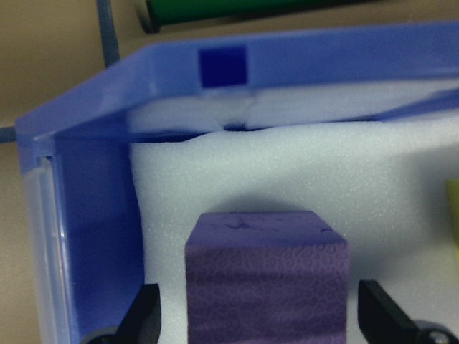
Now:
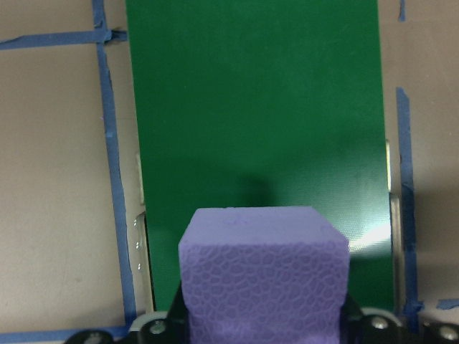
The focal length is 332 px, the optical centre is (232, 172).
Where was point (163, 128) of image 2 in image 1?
out of view
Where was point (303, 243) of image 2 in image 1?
moved
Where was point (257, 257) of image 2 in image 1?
moved
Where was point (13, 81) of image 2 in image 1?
out of view
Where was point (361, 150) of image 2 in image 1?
out of view
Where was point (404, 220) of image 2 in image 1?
out of view
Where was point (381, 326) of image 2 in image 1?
on the gripper
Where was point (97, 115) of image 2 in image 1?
out of view
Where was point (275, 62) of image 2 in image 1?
out of view
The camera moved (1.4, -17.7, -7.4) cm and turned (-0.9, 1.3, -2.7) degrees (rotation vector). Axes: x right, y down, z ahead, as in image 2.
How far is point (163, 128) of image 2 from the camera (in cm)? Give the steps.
In image 1: out of view, so can't triangulate
Depth ~ 19.9 cm
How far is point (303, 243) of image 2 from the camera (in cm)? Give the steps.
In image 1: it moved, so can't triangulate
Depth ~ 12.1 cm
